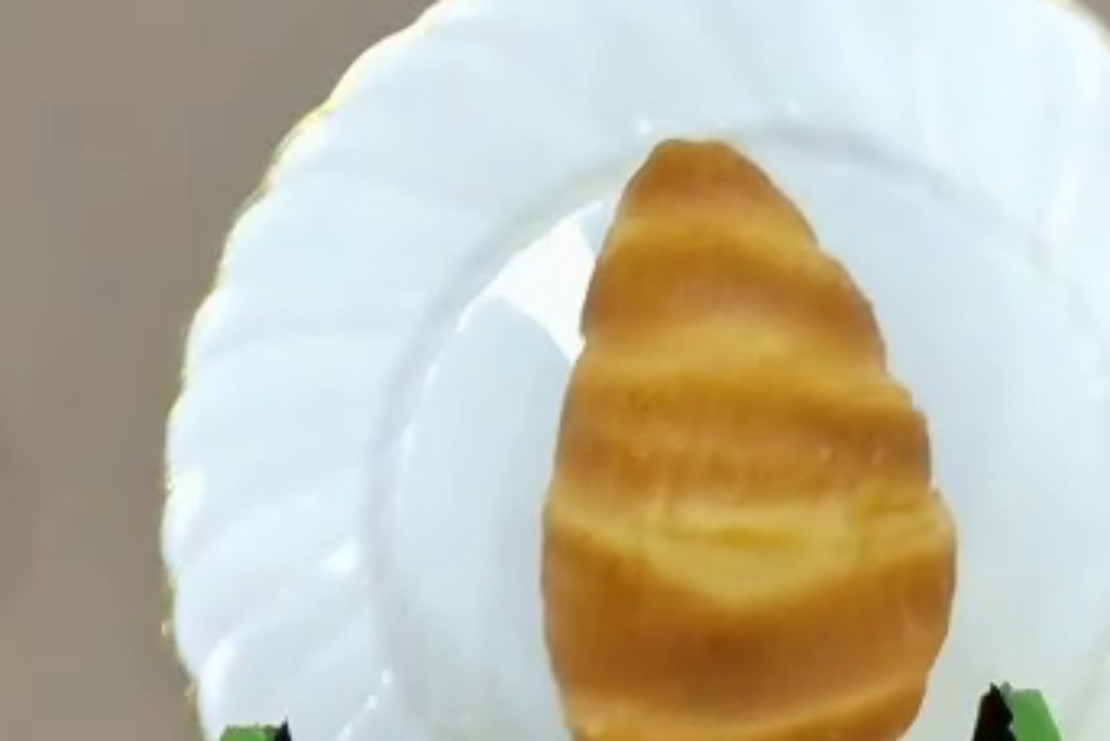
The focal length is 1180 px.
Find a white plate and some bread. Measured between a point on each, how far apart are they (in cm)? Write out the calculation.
White plate: at (1063, 263), depth ≈ 20.1 cm
Bread: at (749, 525), depth ≈ 17.2 cm
Difference across the image ≈ 7.9 cm
Depth difference = 20.1 − 17.2 = 2.9 cm
Straight-line distance = √(difference across the image² + depth difference²) = √(7.9² + 2.9²) = 8.4 cm
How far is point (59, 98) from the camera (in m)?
0.228
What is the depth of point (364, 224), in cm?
21.0
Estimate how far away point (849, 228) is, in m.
0.206
